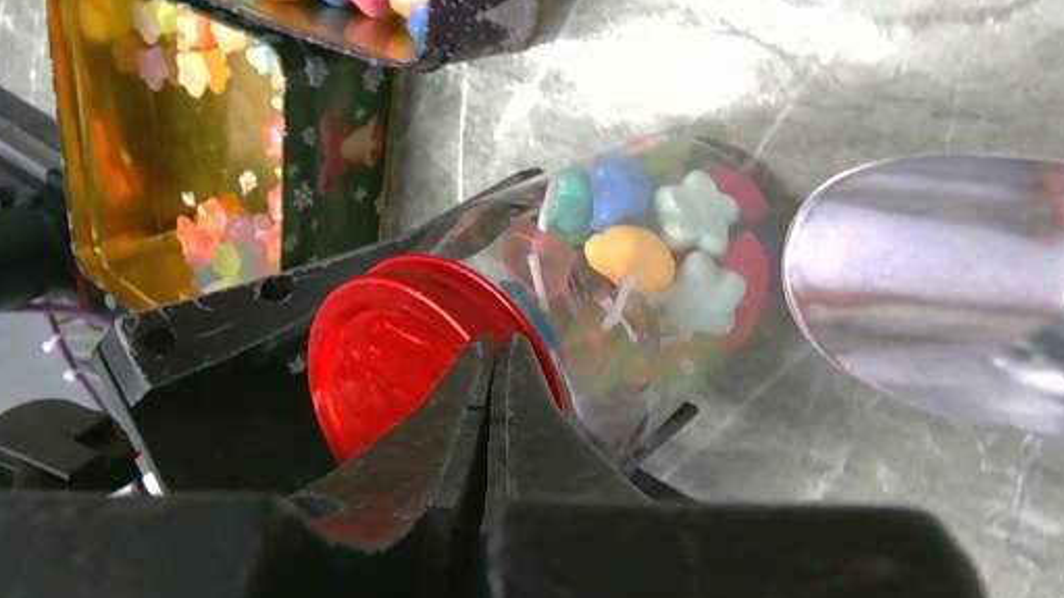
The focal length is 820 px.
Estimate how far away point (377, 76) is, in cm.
31.3
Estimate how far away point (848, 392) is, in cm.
25.0
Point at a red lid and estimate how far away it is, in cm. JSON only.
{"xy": [396, 326], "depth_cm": 16.6}
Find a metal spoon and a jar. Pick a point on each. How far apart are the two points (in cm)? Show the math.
Metal spoon: pixel (998, 290), depth: about 16.4 cm
Jar: pixel (623, 259), depth: about 19.4 cm
Difference in the image plane: about 7.2 cm
Depth difference = 19.4 - 16.4 = 3.0 cm
Straight-line distance = sqrt(difference in the image plane^2 + depth difference^2) = sqrt(7.2^2 + 3.0^2) = 7.8 cm
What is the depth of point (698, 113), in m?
0.252
